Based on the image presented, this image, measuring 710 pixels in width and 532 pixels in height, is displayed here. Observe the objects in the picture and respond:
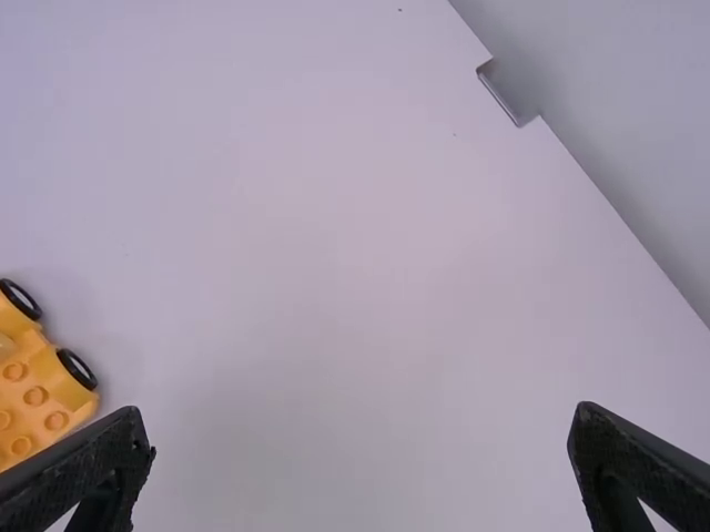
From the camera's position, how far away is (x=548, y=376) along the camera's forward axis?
32.2 centimetres

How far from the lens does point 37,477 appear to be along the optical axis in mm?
65

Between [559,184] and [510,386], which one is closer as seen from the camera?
[510,386]

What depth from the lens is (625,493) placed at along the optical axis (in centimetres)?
8.1

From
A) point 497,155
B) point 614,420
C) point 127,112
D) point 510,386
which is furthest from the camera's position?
point 497,155

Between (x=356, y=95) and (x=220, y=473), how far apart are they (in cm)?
27.7

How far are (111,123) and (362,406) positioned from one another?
24.1 centimetres

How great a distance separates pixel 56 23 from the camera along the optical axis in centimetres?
28.1

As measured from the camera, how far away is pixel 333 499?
0.843ft

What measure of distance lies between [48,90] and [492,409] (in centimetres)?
35.7

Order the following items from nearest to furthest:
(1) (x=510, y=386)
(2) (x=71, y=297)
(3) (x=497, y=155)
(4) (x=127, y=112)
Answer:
(2) (x=71, y=297)
(4) (x=127, y=112)
(1) (x=510, y=386)
(3) (x=497, y=155)

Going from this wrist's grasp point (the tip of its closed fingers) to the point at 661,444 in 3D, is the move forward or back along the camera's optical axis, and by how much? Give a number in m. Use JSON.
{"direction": "back", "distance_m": 0.023}

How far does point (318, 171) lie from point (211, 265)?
100 mm

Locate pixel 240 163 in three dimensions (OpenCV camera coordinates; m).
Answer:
(-0.079, -0.073, 0.294)

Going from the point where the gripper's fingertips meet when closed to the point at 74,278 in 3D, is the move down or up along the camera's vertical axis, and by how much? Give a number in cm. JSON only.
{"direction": "up", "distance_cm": 3.0}

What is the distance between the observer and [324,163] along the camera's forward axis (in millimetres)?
313

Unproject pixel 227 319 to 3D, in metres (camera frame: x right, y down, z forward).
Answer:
(-0.078, 0.030, 0.266)

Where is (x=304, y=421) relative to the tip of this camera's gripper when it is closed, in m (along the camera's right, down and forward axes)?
(-0.032, 0.057, 0.169)

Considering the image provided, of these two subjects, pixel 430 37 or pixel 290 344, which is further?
pixel 430 37

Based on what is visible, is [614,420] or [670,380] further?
[670,380]

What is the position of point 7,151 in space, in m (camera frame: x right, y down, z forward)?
(-0.206, -0.071, 0.254)

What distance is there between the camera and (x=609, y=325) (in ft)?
1.15

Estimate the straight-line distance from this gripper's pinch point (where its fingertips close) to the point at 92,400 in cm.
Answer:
18.6

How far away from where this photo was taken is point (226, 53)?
1.023 feet

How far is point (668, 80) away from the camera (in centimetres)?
32.1

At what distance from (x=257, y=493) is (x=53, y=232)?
19.2cm

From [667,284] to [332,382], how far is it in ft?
1.04
